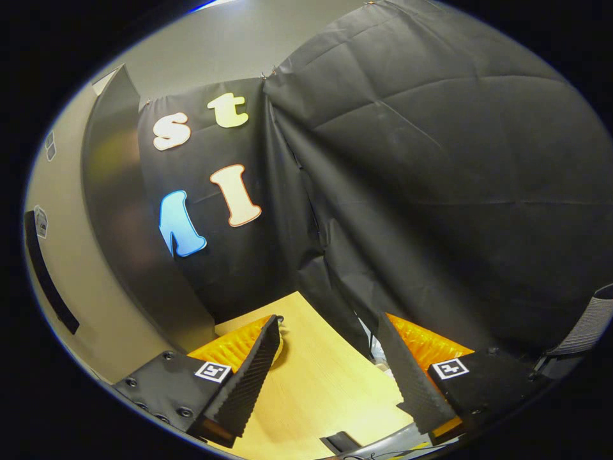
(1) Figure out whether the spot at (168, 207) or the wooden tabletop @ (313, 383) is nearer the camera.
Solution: the wooden tabletop @ (313, 383)
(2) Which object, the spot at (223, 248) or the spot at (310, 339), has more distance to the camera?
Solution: the spot at (223, 248)
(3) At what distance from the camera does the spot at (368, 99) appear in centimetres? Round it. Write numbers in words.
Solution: forty-six centimetres
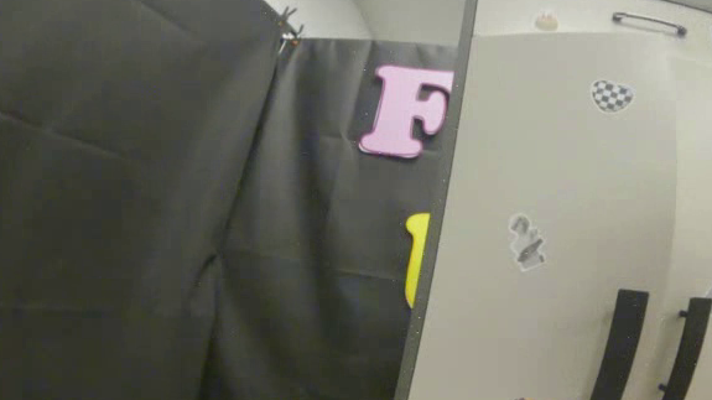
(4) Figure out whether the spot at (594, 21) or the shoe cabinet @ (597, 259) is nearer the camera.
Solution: the shoe cabinet @ (597, 259)
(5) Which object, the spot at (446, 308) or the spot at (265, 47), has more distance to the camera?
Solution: the spot at (265, 47)
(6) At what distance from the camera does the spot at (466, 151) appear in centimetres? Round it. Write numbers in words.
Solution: forty-seven centimetres
